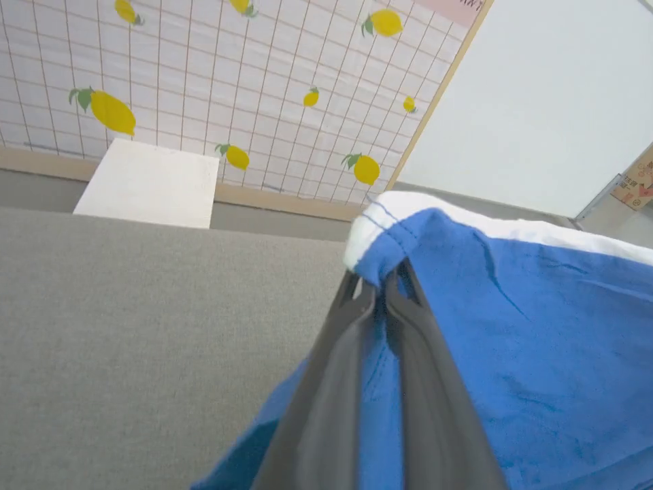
The camera sees the point at (617, 129) at a depth of 114 centimeters.
Of the point at (643, 231) and the point at (184, 350), the one farther from the camera is the point at (643, 231).
The point at (115, 94) is at a depth of 71 centimeters.
In the real scene, the point at (617, 129) and the point at (43, 380) are separated by 169 centimeters, point to point.
The depth of the point at (243, 373) is 29 centimeters.
In terms of distance to the camera, between the point at (43, 380) and the point at (122, 191) the larger belongs to the point at (122, 191).
